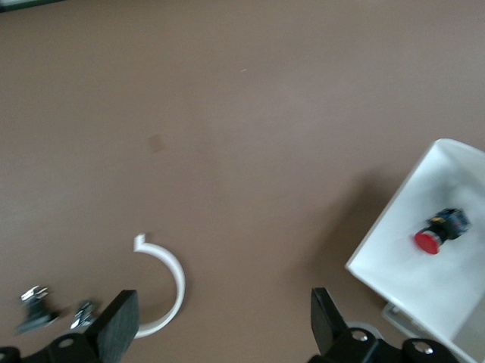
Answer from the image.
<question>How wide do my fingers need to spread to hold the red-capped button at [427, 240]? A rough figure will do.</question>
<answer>4 centimeters.</answer>
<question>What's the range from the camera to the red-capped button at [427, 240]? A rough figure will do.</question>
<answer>47 centimeters.</answer>
